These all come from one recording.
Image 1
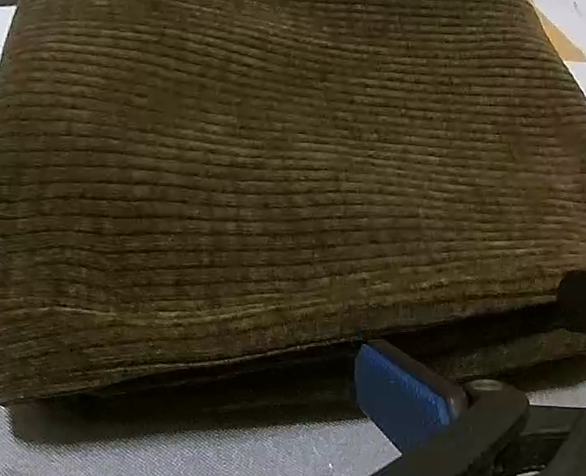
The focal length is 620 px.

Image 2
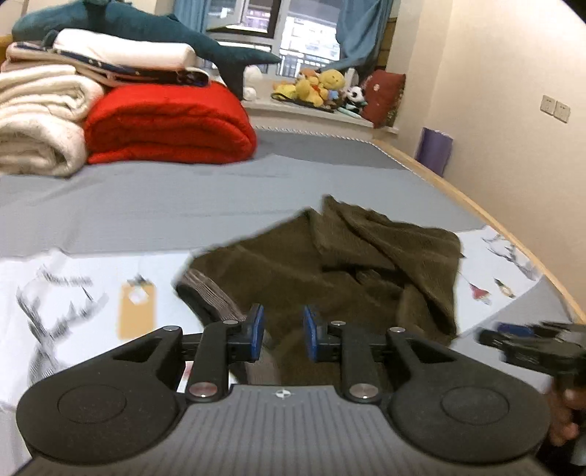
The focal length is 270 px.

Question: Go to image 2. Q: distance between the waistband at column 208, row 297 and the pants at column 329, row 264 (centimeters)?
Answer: 23.3

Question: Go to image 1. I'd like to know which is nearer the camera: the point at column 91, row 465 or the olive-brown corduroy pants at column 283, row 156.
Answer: point at column 91, row 465

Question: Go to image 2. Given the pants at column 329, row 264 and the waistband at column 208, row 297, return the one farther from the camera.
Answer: pants

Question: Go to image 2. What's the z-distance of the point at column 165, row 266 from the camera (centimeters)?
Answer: 46.2

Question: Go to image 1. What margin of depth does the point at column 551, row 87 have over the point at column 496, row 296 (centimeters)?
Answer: 12.4

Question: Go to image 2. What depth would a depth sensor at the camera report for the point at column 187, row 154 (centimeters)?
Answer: 79.9

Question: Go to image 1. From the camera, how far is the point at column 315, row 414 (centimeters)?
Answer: 24.4

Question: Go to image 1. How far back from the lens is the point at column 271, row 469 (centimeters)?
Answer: 22.5

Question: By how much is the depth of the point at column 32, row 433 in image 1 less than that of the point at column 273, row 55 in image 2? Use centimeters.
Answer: 60.4

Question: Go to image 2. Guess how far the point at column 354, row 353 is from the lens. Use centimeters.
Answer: 8.2

